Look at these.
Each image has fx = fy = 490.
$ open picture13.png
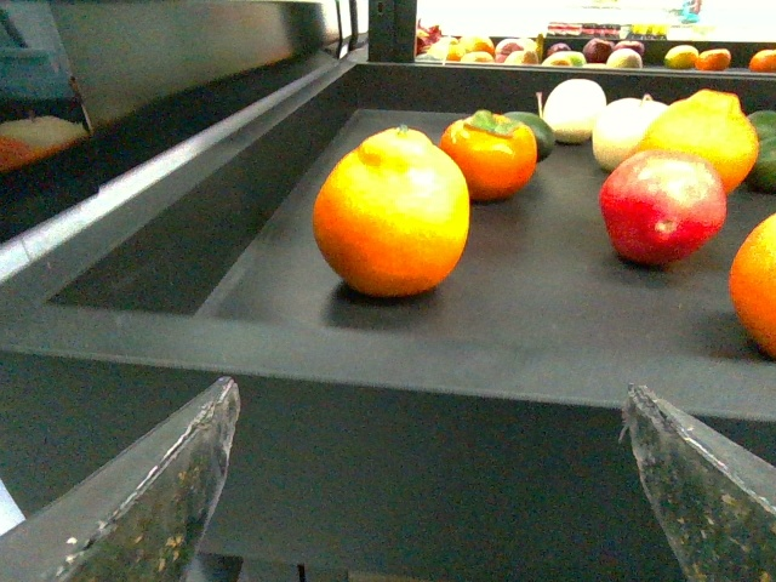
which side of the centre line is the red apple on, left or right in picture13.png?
right
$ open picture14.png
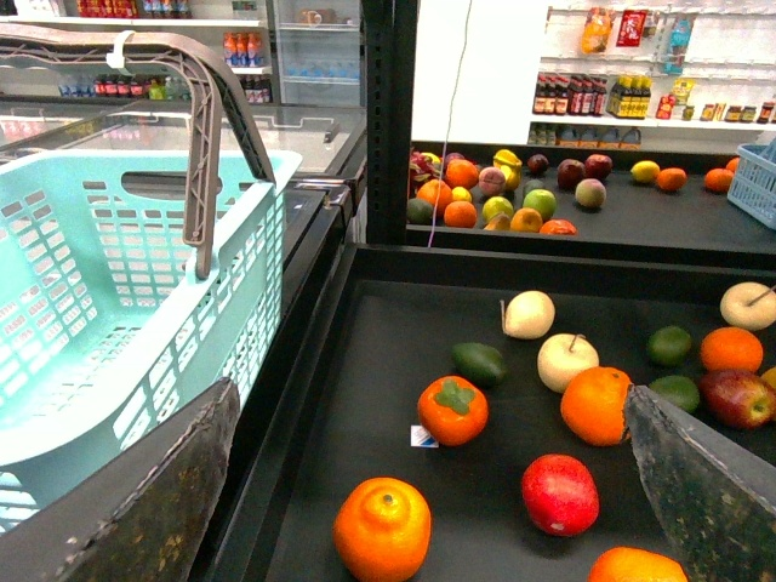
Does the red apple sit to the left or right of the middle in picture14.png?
right
